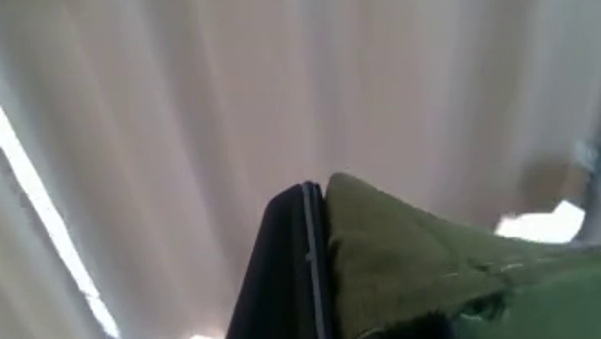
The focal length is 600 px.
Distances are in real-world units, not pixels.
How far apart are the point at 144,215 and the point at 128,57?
0.257 m

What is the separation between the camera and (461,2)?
0.864 metres

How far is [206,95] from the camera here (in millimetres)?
787

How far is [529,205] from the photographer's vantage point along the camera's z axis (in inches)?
47.58

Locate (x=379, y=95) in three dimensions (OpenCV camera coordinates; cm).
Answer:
(11.7, -10.9, 90.7)

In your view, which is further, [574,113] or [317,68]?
[574,113]

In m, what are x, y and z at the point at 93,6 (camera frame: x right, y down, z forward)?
(-0.230, -0.181, 0.670)

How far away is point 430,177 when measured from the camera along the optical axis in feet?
3.425

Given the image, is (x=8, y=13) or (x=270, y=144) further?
(x=270, y=144)

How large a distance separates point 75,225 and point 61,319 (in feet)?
0.638

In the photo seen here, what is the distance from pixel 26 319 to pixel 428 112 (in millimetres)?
720

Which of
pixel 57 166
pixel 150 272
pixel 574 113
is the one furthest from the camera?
pixel 574 113

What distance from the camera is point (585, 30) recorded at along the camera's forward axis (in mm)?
990

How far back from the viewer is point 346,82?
2.847 ft

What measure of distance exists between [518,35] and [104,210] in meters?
0.670

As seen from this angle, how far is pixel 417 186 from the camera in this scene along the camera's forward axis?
104.8 cm

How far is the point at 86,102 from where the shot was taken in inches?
29.01

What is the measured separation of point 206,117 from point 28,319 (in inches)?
17.74

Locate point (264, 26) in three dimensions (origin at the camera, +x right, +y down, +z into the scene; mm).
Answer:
(-46, -178, 762)

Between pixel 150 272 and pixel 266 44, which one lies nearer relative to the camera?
pixel 266 44

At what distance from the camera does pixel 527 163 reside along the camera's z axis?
1.128 meters

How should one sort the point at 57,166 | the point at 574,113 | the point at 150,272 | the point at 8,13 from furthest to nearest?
the point at 574,113, the point at 150,272, the point at 57,166, the point at 8,13

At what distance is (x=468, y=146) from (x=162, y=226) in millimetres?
535
